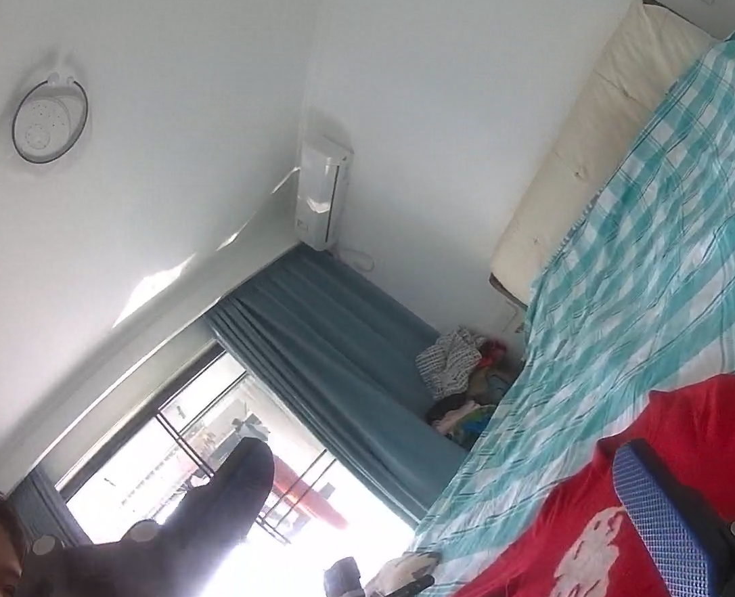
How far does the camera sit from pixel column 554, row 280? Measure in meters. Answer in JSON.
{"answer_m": 1.70}

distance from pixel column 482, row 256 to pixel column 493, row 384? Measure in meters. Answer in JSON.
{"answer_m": 0.81}

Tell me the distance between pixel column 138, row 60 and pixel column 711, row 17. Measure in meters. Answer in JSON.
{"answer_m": 2.38}

